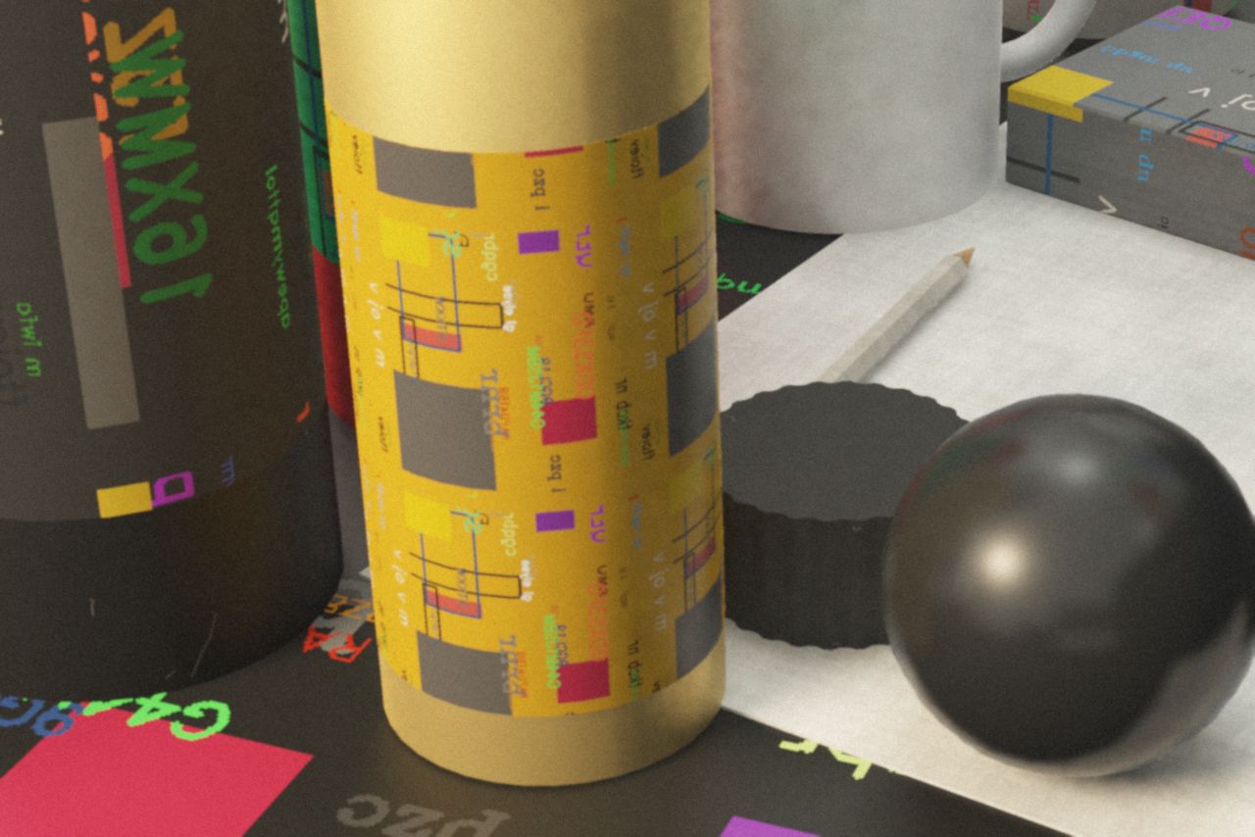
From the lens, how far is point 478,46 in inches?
16.75

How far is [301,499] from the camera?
0.53 metres

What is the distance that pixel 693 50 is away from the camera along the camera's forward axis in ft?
1.46

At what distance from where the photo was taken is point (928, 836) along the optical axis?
0.48 metres

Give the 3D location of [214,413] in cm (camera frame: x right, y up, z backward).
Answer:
(-7.5, 0.1, -50.4)

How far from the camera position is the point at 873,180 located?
68.5 centimetres

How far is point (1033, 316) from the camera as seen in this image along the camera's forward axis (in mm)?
648

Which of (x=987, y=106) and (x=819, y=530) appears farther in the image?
(x=987, y=106)

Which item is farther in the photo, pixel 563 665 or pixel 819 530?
pixel 819 530

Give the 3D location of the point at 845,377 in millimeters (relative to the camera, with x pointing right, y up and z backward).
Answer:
(48, 9, -612)

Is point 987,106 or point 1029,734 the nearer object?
point 1029,734

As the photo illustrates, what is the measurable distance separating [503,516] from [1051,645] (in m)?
0.09

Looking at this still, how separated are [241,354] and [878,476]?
0.402 ft

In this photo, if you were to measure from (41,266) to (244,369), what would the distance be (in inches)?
1.78

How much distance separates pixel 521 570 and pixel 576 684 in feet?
0.08

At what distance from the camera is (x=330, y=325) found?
60.6 cm

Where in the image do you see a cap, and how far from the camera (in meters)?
[819,505], 0.519 meters

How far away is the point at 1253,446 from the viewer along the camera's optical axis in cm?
59.0
